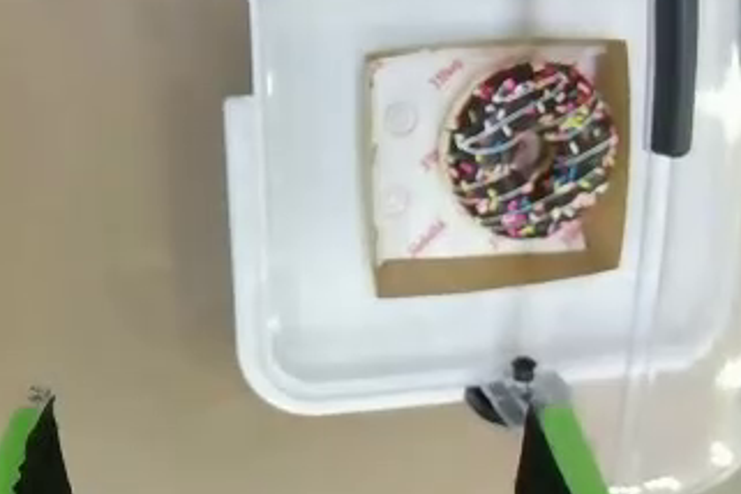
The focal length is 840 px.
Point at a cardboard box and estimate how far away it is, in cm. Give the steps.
Location: (430, 250)
Opposite edges: (497, 42), (497, 287)
Span in pixels = 287 - 42 = 245 px
True span ≈ 13.0 cm
Depth = focal length × true span / span in pixels = 840 × 13.0 / 245 = 44.6 cm
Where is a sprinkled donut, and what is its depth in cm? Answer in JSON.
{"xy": [529, 151], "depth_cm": 41.1}
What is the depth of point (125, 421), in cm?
47.8
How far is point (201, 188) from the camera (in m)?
0.443
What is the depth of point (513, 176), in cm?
40.9
